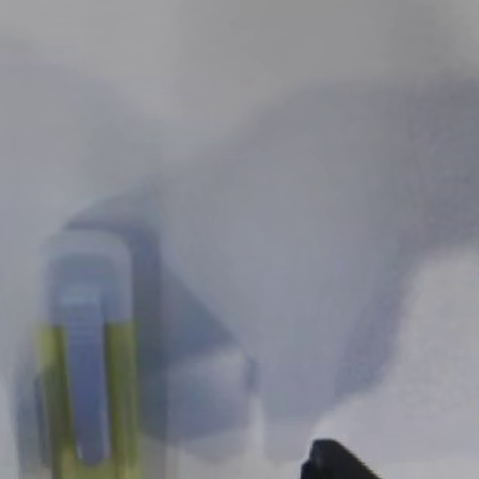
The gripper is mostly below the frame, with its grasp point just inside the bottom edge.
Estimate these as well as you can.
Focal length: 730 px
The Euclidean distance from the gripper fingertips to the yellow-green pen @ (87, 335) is 2.6cm.
